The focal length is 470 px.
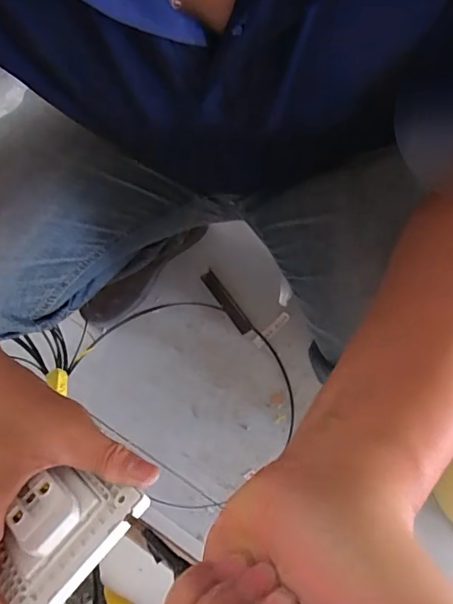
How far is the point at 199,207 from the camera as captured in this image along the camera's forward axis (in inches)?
21.53

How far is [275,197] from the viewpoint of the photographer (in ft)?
1.550

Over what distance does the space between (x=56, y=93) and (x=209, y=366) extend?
0.477 meters

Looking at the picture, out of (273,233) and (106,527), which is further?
(273,233)

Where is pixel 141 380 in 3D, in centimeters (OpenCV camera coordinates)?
(-12.7, 11.8, 70.1)

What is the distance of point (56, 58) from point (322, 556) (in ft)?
0.890

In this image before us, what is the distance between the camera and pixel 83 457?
10.20 inches

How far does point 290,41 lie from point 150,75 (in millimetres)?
79

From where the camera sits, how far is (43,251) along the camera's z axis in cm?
41.0

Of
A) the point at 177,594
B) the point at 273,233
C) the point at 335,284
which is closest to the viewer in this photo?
the point at 177,594

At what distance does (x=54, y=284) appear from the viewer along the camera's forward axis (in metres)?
0.427

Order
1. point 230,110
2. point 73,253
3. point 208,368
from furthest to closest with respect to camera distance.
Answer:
point 208,368 → point 73,253 → point 230,110

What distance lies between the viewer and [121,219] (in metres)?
0.463

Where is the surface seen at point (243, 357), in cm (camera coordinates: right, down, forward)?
(2.6, 8.4, 71.5)

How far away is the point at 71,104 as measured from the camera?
0.313m

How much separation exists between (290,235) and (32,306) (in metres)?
0.246

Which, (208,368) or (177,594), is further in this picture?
(208,368)

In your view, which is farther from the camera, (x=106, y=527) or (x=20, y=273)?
(x=20, y=273)

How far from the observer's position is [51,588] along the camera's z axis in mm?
236

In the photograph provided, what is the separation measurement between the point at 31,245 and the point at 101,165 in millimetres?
111

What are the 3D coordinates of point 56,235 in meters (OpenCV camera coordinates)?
(-0.151, -0.059, 0.417)

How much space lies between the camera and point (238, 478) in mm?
638

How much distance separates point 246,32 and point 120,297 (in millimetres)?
557
